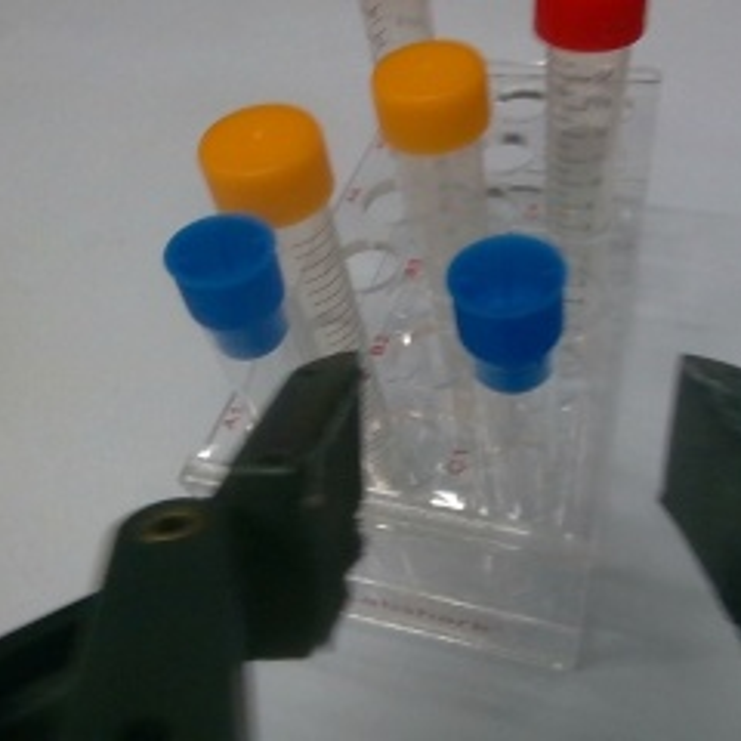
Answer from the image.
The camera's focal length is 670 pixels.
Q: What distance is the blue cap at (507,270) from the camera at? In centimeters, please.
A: ~9.3 cm
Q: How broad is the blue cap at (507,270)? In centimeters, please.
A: ~1.5 cm
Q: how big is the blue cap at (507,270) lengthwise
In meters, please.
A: ~0.024 m
